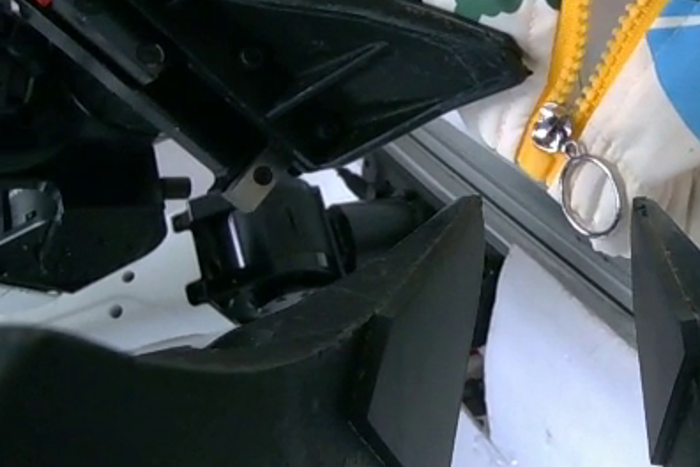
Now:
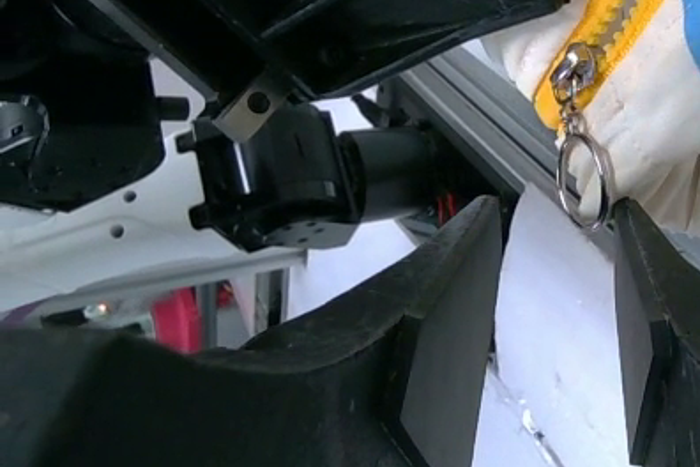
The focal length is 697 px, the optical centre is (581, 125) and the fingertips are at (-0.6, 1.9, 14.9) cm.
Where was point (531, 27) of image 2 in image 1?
[502, 98]
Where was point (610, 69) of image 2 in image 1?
[587, 117]
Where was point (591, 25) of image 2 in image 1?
[558, 88]
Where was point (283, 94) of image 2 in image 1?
[284, 167]
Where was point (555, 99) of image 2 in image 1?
[540, 152]
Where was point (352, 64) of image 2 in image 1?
[346, 137]
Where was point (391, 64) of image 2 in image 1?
[380, 136]
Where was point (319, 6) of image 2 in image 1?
[317, 88]
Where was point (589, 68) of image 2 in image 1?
[566, 120]
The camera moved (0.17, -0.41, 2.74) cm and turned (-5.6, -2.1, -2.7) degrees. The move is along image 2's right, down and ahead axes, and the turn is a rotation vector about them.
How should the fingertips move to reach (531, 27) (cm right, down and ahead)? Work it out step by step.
Match in image 1: (502, 98)
Lens distortion: small
Without the rotation = (502, 98) rotated by (5.6, 2.1, 2.7) degrees = (530, 26)
Parallax in x = 530 - 531 = -1 px, too small to triangulate
Depth by eye ~ 15.7 cm
Right of the camera = (x - centre x) * depth / focal length = (531 - 581) * 15.7 / 697 = -1.1 cm
Down from the camera = (y - centre y) * depth / focal length = (27 - 125) * 15.7 / 697 = -2.2 cm
From the fingertips = (right, down, depth) - fingertips = (-1.1, -2.2, 15.7) - (-0.6, 1.9, 14.9) = (-0.5, -4.1, 0.8) cm
If I closed now, would that point be between the fingertips? no
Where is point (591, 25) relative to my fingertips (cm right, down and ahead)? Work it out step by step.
Match in image 1: (558, 88)
Lens distortion: small
Without the rotation = (558, 88) rotated by (5.6, 2.1, 2.7) degrees = (587, 19)
Parallax in y = 19 - 25 = -6 px, too small to triangulate
Depth by eye ~ 14.7 cm
Right of the camera = (x - centre x) * depth / focal length = (591 - 581) * 14.7 / 697 = 0.2 cm
Down from the camera = (y - centre y) * depth / focal length = (25 - 125) * 14.7 / 697 = -2.1 cm
From the fingertips = (right, down, depth) - fingertips = (0.2, -2.1, 14.7) - (-0.6, 1.9, 14.9) = (0.8, -4.0, -0.2) cm
If I closed now, would that point be between the fingertips? no
